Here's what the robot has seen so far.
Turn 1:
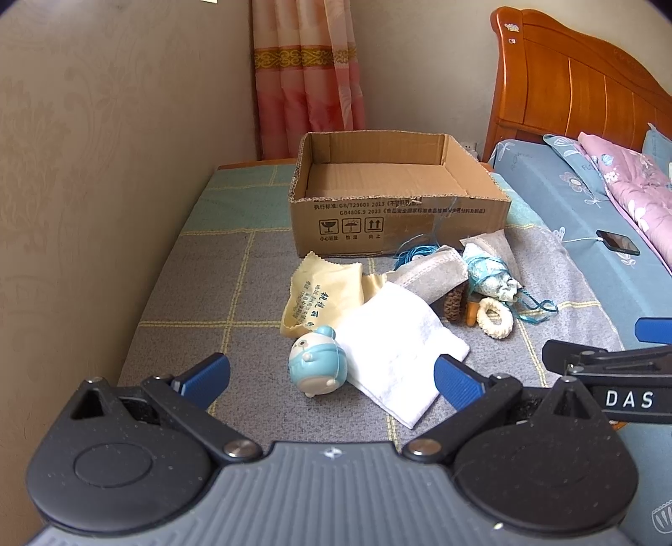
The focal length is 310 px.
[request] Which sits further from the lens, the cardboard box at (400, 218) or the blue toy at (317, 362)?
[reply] The cardboard box is the more distant one.
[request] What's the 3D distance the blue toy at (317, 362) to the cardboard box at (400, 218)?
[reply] Straight line: 18.1 cm.
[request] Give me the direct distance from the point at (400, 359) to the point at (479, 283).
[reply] Approximately 12.1 cm.
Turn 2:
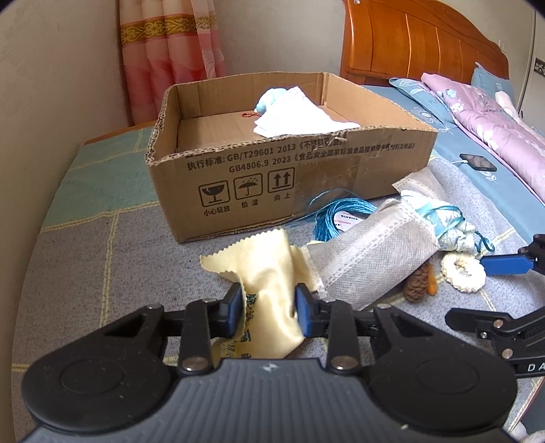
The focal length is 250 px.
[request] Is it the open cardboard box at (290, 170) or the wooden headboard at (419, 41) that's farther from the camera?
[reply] It's the wooden headboard.
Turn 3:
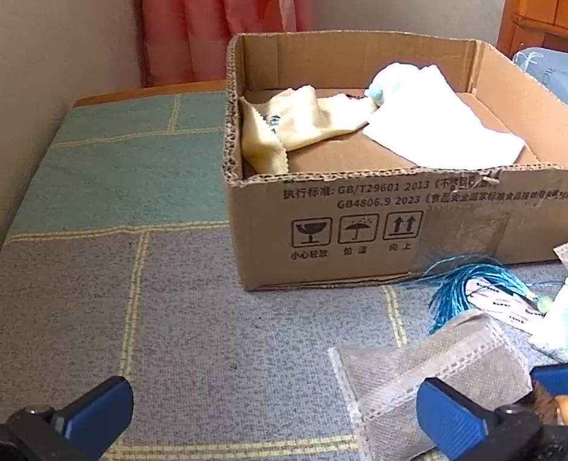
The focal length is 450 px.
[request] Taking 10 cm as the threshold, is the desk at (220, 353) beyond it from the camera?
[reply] yes
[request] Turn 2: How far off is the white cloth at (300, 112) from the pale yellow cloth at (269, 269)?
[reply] That's roughly 22.2 cm.
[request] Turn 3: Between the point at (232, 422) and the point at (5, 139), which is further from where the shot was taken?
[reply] The point at (5, 139) is farther.
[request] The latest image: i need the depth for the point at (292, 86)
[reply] Estimated at 42.3 cm.
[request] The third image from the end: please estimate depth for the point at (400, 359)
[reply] Looks like 24.9 cm.
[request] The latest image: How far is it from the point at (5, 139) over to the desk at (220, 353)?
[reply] About 25.5 cm, straight-line.
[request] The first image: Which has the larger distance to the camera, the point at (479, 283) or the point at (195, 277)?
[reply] The point at (195, 277).
